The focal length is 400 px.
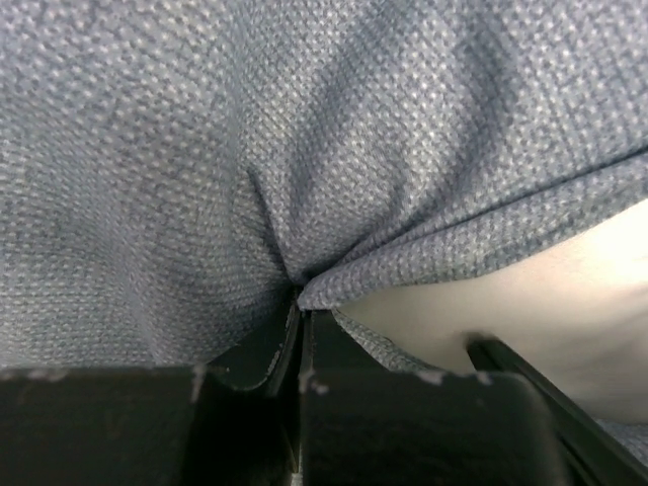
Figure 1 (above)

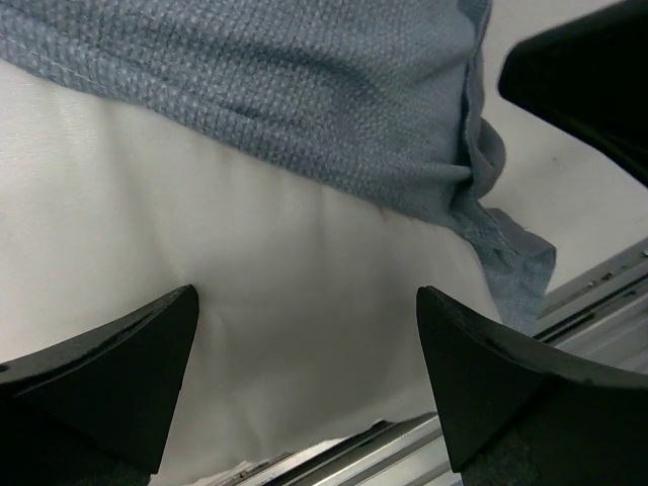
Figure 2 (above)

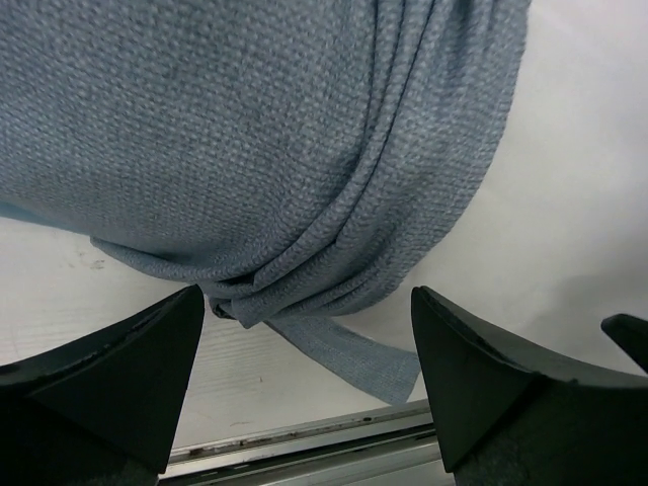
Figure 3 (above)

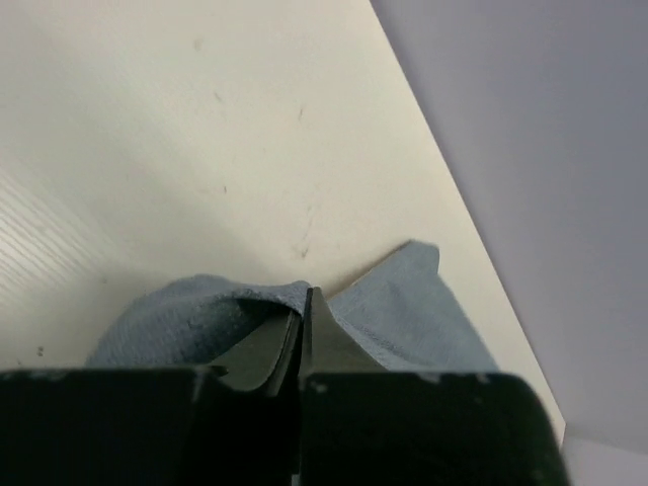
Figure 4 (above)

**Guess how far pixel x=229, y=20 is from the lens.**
The image puts pixel x=229, y=20 at a depth of 341 mm.

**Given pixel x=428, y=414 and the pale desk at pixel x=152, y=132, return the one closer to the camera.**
When pixel x=428, y=414 and the pale desk at pixel x=152, y=132 are compared by distance to the camera, the closer is pixel x=428, y=414.

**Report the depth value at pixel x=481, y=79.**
The camera is separated from pixel x=481, y=79 by 461 mm.

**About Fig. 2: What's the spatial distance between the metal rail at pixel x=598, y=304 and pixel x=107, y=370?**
The actual distance between the metal rail at pixel x=598, y=304 and pixel x=107, y=370 is close to 364 mm.

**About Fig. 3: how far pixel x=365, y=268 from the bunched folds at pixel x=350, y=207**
A straight line from pixel x=365, y=268 to the bunched folds at pixel x=350, y=207 would be 42 mm long.

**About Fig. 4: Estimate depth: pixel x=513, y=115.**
From the lens, pixel x=513, y=115 is about 470 mm away.

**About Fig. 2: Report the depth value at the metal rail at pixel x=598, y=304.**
Relative to the camera, the metal rail at pixel x=598, y=304 sits at a depth of 324 mm.

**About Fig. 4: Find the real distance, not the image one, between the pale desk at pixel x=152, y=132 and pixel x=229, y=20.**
The actual distance between the pale desk at pixel x=152, y=132 and pixel x=229, y=20 is close to 131 mm.

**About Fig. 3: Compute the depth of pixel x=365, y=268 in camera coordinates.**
Along the camera's viewing axis, pixel x=365, y=268 is 174 mm out.

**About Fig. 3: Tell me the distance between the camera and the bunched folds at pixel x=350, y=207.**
Along the camera's viewing axis, the bunched folds at pixel x=350, y=207 are 140 mm out.

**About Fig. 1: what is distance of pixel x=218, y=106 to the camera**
The z-distance from the camera to pixel x=218, y=106 is 85 mm.

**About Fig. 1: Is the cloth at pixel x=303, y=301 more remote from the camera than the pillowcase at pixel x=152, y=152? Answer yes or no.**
Yes

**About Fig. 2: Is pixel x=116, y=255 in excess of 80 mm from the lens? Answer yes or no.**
Yes

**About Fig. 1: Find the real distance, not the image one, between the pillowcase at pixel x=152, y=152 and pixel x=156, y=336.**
Taking depth into account, the pillowcase at pixel x=152, y=152 and pixel x=156, y=336 are 61 mm apart.

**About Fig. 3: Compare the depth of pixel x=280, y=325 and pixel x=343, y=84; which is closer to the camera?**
Between pixel x=280, y=325 and pixel x=343, y=84, the one that comes first in depth is pixel x=343, y=84.

